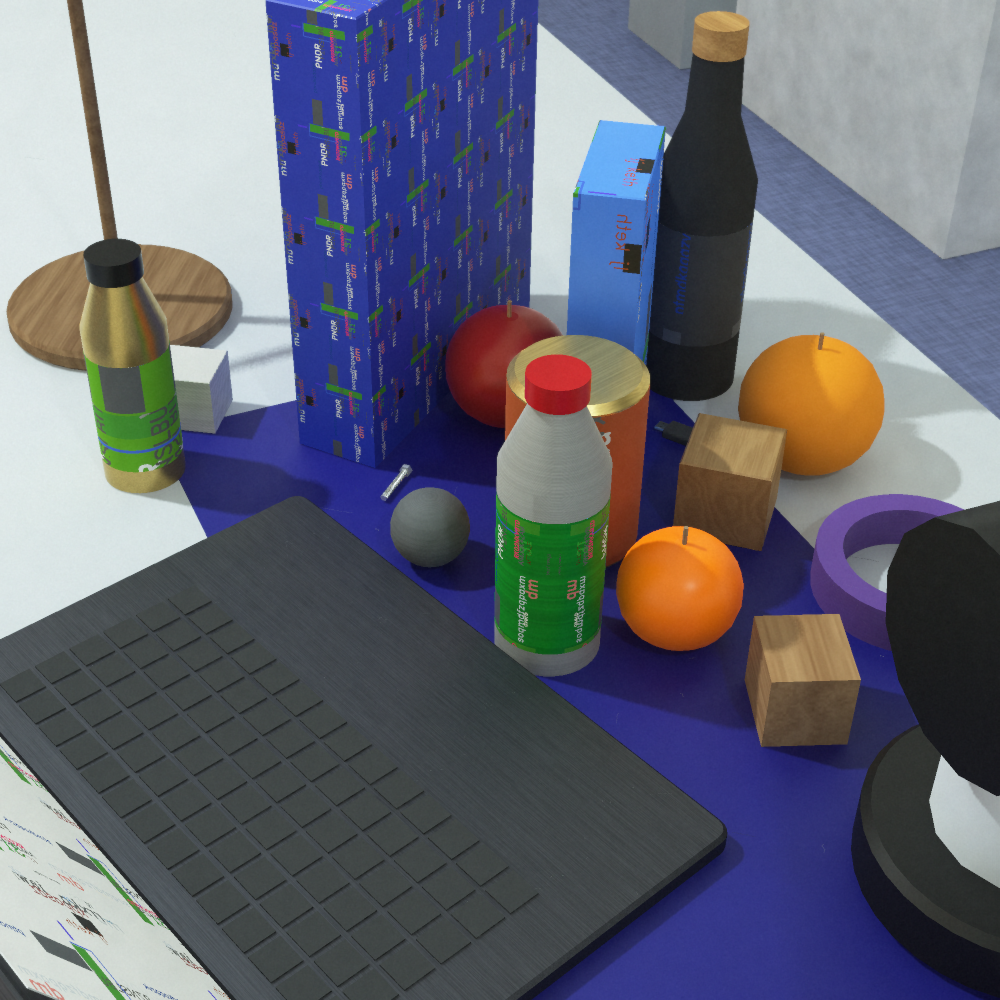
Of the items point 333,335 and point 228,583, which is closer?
point 228,583

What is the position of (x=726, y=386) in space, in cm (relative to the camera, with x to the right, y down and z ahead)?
(14.2, -7.1, 100.2)

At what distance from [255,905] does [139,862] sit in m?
0.06

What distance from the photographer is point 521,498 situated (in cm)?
73.8

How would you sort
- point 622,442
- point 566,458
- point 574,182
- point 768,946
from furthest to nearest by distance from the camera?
point 574,182
point 622,442
point 566,458
point 768,946

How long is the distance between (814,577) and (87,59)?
52.5cm

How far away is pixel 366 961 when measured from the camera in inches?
25.59

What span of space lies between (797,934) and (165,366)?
450 mm

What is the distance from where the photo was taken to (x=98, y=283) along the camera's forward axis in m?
0.84

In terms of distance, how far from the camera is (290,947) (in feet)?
2.15

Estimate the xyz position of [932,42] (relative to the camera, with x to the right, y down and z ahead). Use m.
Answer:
(0.644, -0.681, 2.384)

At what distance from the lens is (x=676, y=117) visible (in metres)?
2.89

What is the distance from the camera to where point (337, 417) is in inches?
36.45

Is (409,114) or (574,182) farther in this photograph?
(574,182)

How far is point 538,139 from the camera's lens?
129.0 centimetres

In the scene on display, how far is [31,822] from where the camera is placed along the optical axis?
0.63 metres

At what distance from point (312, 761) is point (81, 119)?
29.93 inches
